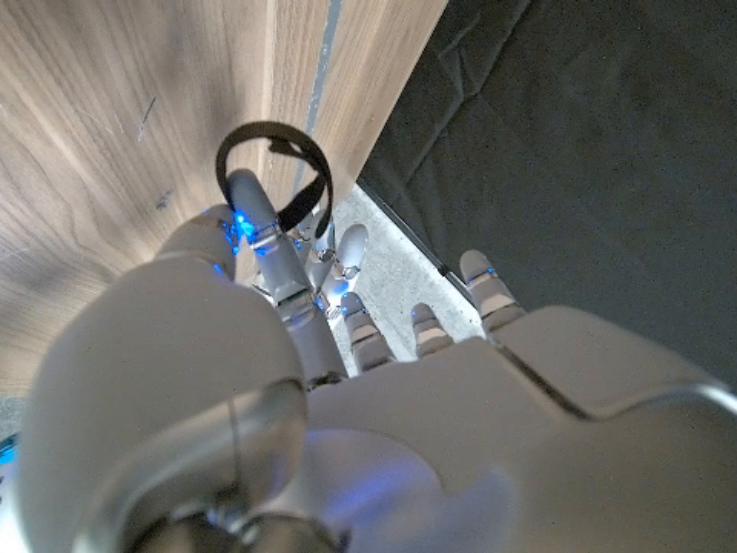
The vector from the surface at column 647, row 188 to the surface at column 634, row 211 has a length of 3.8 cm.
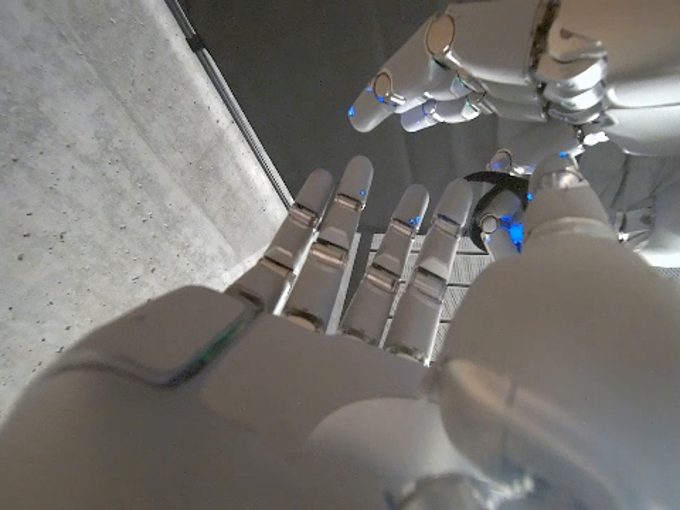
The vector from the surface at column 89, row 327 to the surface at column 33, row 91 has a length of 33.3 cm.
